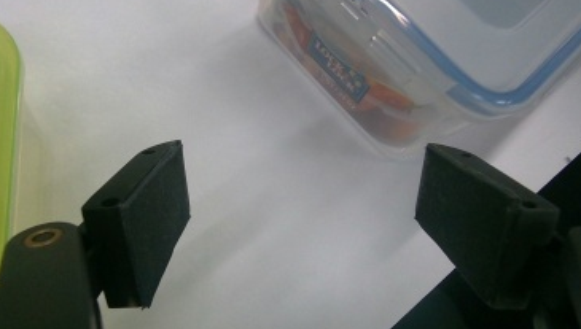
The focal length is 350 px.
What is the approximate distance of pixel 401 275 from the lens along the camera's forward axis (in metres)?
0.15

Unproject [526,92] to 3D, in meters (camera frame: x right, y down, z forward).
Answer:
(0.074, -0.022, 0.111)

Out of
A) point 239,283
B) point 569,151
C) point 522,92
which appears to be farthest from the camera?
point 569,151

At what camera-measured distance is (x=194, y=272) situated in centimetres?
13.6

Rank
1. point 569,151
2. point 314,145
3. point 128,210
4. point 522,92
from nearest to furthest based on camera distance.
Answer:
point 128,210, point 522,92, point 314,145, point 569,151

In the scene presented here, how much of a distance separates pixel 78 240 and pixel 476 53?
124 millimetres

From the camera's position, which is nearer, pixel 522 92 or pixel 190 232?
pixel 522 92

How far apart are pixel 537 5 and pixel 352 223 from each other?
10.7 cm

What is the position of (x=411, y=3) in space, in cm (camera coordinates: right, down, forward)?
(4.0, -5.3, 11.6)

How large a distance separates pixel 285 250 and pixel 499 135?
0.14 meters

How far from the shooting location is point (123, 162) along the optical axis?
0.477 ft

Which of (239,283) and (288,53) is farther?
(288,53)

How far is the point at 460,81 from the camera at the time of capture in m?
0.11

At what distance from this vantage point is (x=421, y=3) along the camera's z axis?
0.384 feet

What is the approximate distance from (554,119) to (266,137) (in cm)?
17.1

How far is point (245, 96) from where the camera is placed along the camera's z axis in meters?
0.17

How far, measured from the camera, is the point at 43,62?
0.504 ft

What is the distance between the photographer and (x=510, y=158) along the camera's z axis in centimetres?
18.9

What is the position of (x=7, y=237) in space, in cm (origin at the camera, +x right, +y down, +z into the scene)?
(-7.4, 1.9, 8.6)

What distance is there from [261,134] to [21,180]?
3.99 inches

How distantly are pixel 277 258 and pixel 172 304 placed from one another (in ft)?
0.15

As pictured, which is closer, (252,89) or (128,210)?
(128,210)

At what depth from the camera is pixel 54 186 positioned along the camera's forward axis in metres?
0.14
